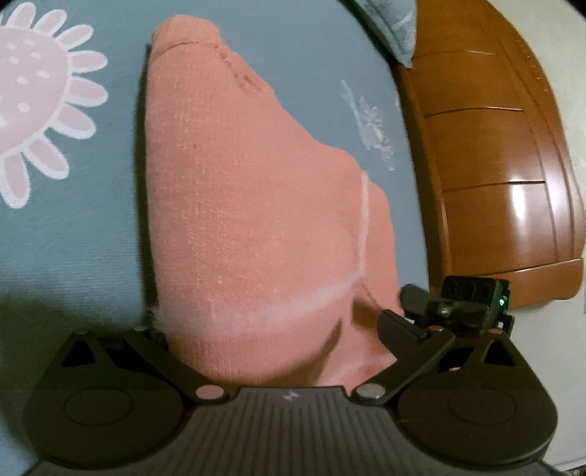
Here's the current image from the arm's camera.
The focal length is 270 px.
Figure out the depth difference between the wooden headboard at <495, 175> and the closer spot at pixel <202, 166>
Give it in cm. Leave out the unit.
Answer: 52
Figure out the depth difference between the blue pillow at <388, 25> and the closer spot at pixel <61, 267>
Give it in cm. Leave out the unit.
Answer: 48
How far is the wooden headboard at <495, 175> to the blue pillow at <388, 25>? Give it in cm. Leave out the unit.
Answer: 53
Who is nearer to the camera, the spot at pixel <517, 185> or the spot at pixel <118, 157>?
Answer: spot at pixel <118, 157>
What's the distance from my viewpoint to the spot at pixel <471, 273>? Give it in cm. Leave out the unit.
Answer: 63
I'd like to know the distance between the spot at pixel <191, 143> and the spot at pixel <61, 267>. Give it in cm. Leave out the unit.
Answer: 8
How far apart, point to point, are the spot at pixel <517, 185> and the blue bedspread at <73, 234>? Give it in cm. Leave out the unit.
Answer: 91
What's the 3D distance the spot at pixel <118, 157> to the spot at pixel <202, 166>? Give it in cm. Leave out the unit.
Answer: 6
